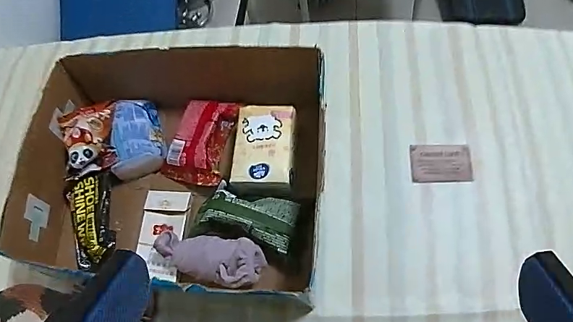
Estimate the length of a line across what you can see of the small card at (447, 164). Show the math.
True size ~ 7.7 cm
Edge pixels: (410, 164), (472, 164)
Size in pixels = 472 - 410 = 62 px
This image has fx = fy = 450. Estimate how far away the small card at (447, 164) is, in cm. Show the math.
Depth = focal length * true size / size in pixels = 450 * 7.7 / 62 = 55.9 cm
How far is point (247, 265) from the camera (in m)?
0.402
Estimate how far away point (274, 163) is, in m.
0.468
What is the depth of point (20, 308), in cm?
43.1
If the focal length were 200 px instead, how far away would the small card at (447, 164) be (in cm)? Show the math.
Depth = focal length * true size / size in pixels = 200 * 7.7 / 62 = 24.8 cm
